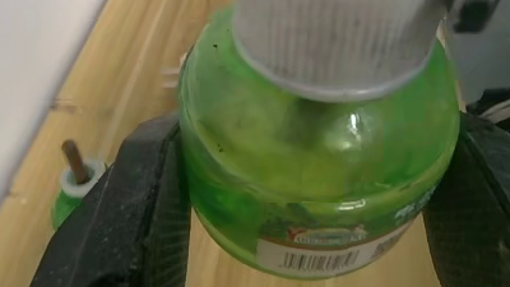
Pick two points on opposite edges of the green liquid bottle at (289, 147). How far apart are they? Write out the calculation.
True span: about 3.7 cm
Edges: (181, 131), (443, 172)
Span in the image = sqrt((443 - 181)^2 + (172 - 131)^2) = 265 px
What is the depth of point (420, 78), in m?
0.06
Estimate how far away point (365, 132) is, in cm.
6.3
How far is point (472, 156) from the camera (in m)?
0.07
